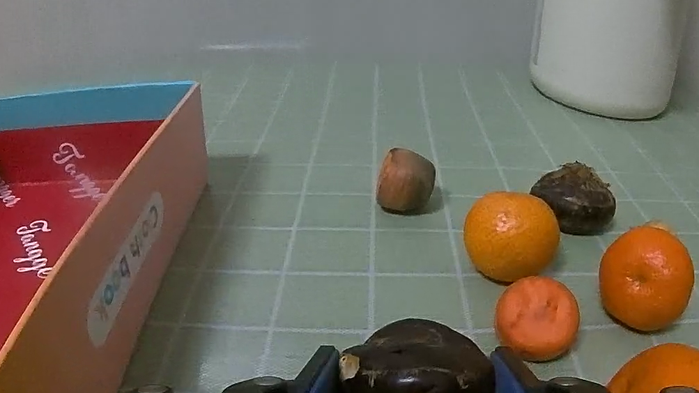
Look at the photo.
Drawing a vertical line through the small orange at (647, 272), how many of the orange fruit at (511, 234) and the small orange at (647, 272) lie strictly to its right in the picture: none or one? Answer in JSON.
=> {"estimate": "none"}
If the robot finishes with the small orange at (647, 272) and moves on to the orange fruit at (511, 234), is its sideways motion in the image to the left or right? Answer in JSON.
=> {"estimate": "left"}
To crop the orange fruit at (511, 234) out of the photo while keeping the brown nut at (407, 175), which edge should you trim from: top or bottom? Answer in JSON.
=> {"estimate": "bottom"}
